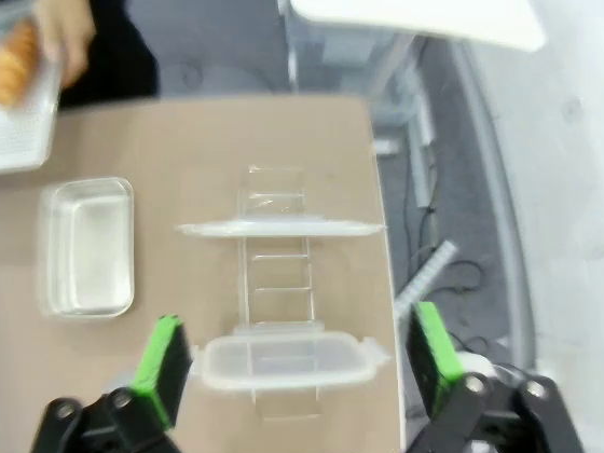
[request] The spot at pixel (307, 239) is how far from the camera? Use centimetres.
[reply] About 54.7 cm.
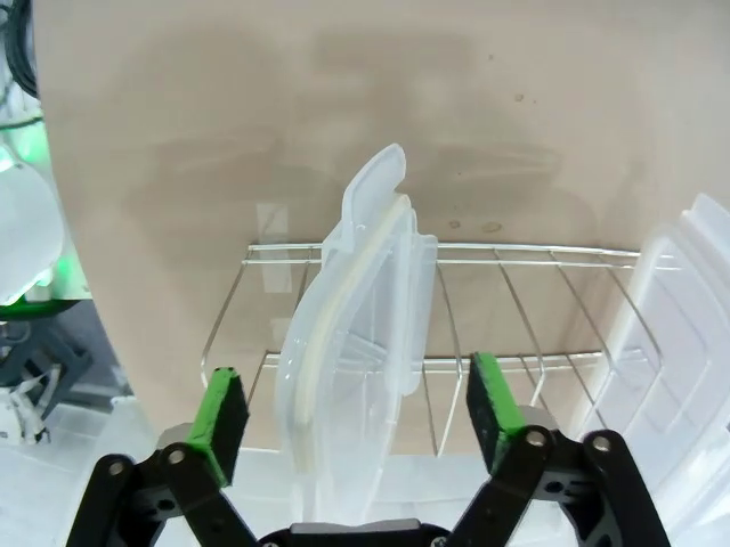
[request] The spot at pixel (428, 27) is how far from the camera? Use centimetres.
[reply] About 17.9 cm.
